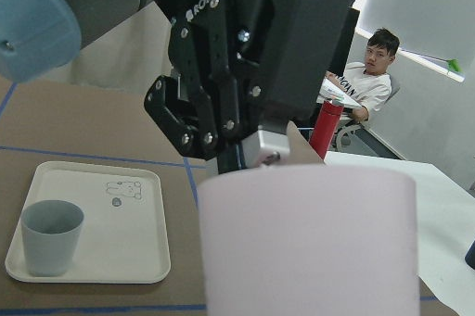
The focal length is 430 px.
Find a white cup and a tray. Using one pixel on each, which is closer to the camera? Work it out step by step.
White cup: at (50, 221), depth ≈ 59.6 cm
Tray: at (122, 247), depth ≈ 67.2 cm
Comparison: 59.6 < 67.2
Answer: white cup
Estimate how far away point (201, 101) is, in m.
0.214
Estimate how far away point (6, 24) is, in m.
0.259
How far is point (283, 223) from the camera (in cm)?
12.8
